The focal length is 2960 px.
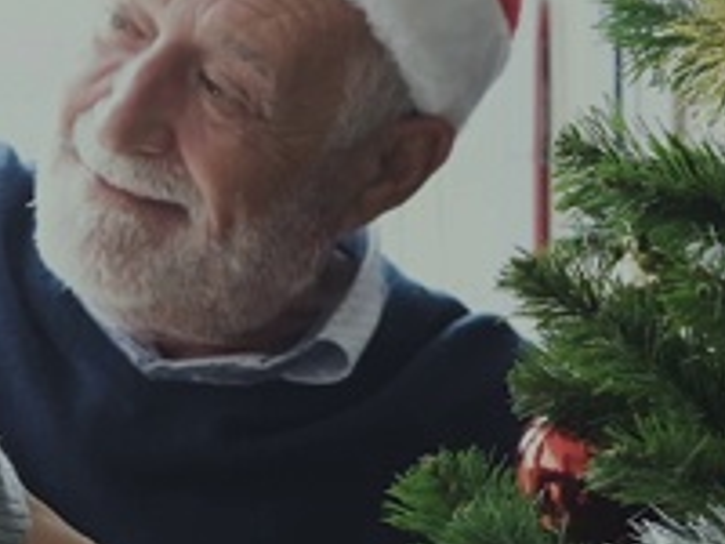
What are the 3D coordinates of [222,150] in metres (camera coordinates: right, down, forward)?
(-0.08, -0.07, 1.71)

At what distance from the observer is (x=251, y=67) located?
1714 mm

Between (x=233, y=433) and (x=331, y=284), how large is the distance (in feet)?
0.52

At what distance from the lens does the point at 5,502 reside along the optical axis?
109 centimetres

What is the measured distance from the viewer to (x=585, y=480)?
1.13 m

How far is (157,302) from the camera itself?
171 centimetres

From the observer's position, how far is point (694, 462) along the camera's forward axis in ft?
3.52

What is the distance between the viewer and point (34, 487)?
1688 millimetres

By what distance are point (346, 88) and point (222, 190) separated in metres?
0.11

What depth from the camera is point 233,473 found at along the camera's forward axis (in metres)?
1.70

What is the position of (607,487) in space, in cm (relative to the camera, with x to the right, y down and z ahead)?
(9, 8, 109)

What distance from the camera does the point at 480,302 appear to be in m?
2.38

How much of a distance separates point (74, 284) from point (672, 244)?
25.4 inches

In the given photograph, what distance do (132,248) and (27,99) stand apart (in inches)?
25.0

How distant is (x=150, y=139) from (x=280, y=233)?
0.10 m

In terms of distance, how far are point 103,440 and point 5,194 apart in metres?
0.19

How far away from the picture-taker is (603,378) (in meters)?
1.12

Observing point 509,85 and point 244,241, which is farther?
point 509,85

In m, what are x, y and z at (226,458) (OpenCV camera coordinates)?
(-0.08, 0.11, 1.70)
